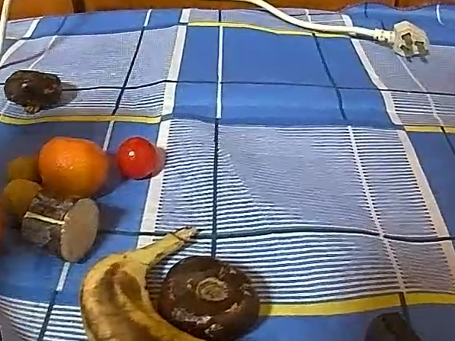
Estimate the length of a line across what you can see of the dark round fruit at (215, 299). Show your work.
Actual size ~ 4.7 cm
Endpoints: (159, 282), (260, 314)
Size in pixels = sqrt((260 - 159)**2 + (314 - 282)**2) = 106 px
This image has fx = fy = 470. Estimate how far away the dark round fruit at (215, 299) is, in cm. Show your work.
Distance = focal length * actual size / size in pixels = 470 * 4.7 / 106 = 20.8 cm
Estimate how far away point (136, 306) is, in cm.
19.5
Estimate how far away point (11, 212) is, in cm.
25.5
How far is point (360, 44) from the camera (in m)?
0.421
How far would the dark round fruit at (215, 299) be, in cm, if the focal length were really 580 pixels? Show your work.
Distance = focal length * actual size / size in pixels = 580 * 4.7 / 106 = 25.7 cm
